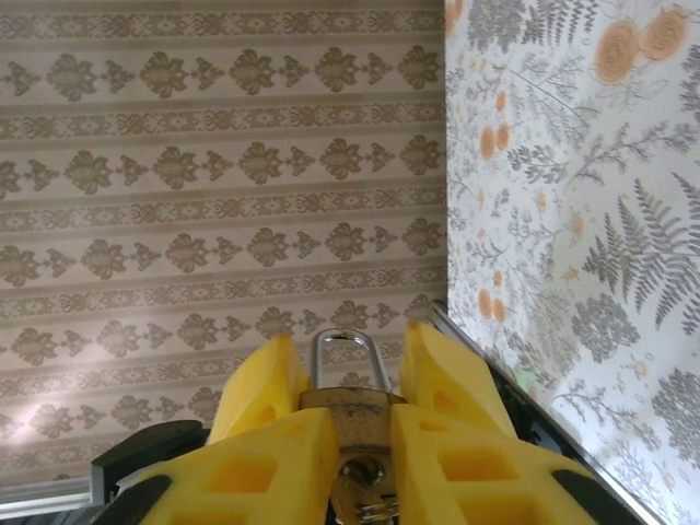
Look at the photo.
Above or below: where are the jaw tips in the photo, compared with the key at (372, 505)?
above
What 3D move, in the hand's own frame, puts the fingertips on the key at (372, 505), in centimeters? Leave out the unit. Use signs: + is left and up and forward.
[-0.3, -1.8, -0.6]
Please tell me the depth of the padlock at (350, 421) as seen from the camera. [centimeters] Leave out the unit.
9.5
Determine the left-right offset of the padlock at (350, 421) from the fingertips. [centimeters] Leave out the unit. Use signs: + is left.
0.2
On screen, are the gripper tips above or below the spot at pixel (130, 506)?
above
